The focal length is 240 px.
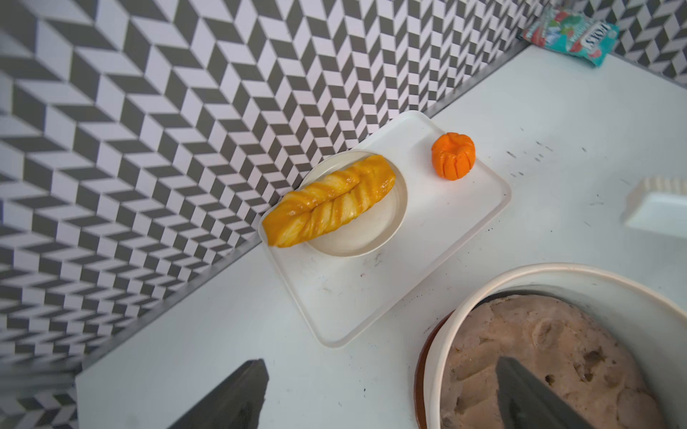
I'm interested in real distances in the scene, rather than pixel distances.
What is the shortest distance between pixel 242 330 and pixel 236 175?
219 millimetres

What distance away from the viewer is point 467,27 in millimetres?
438

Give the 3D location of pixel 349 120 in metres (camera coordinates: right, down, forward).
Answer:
(-0.010, -0.169, 0.422)

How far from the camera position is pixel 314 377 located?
12.45 inches

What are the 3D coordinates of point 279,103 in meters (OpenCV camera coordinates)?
(-0.105, -0.155, 0.332)

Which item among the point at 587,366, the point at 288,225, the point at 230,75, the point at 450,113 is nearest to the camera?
the point at 587,366

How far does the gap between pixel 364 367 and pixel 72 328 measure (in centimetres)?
45.4

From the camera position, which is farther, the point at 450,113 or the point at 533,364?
the point at 450,113

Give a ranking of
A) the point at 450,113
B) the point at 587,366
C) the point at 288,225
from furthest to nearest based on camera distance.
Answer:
the point at 450,113, the point at 288,225, the point at 587,366

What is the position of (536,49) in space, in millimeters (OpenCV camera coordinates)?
(393, -355, 524)

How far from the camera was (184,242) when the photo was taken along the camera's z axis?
38.7cm

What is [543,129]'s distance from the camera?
436mm

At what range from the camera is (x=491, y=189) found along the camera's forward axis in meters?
0.392

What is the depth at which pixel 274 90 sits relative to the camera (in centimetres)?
31.7

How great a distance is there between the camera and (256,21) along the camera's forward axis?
0.850 feet

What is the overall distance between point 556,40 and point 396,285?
1.892ft

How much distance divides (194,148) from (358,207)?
0.230 metres

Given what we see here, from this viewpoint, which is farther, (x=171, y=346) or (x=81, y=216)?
(x=171, y=346)

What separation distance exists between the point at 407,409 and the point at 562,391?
0.535 ft

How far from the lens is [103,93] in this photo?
0.747ft

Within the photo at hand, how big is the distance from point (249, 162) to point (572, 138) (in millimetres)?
541

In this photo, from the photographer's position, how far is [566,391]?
18.8 centimetres

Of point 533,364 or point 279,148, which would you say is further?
point 279,148
